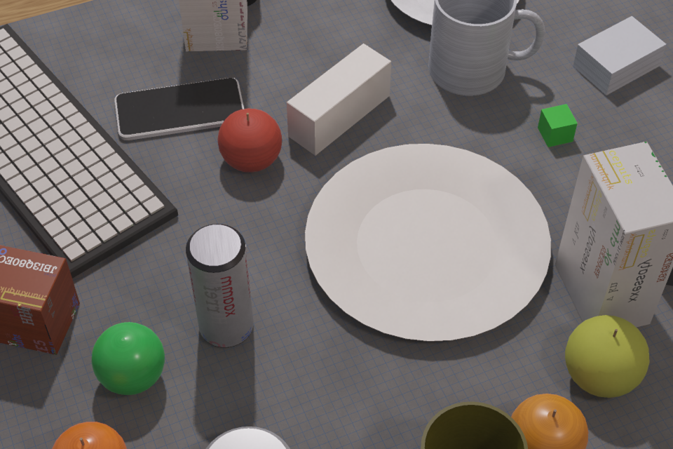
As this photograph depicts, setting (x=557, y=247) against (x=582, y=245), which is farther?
(x=557, y=247)

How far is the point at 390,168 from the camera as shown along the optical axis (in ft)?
4.073

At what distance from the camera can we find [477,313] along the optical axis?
1129 mm

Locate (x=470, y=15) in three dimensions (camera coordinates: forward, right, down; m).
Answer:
(1.341, 0.155, -0.240)

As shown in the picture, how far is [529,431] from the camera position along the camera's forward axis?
1.002 meters

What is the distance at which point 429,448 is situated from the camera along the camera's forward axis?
979 millimetres

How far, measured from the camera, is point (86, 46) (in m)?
1.370

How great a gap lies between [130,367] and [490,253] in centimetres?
38.2

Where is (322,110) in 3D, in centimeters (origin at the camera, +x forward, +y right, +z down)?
(123.3, -1.5, -12.1)

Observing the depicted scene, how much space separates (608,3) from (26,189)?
0.723 meters

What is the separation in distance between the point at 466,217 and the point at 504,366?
178mm

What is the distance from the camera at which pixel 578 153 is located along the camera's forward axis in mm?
1270

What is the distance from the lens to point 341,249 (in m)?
1.180

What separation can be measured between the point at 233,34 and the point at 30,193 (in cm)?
30.5

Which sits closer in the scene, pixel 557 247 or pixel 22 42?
pixel 557 247

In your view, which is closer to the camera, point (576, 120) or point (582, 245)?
point (582, 245)

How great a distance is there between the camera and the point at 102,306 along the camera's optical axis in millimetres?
1149
